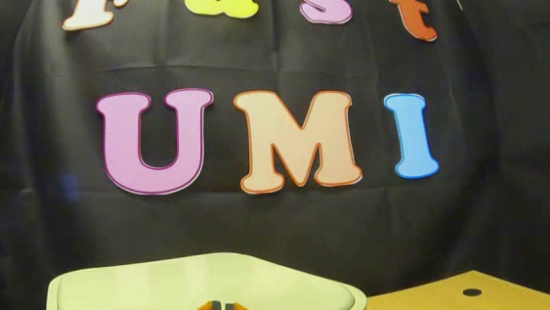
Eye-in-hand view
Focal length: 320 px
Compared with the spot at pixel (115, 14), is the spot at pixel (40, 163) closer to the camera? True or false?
True

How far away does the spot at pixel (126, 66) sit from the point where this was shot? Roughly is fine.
28 in

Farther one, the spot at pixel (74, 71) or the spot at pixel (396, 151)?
The spot at pixel (396, 151)

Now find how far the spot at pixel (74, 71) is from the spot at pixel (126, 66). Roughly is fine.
6 in

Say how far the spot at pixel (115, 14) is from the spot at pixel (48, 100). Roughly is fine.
14 in

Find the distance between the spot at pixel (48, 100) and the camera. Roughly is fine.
26 in

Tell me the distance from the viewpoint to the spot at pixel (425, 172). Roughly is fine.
34 in

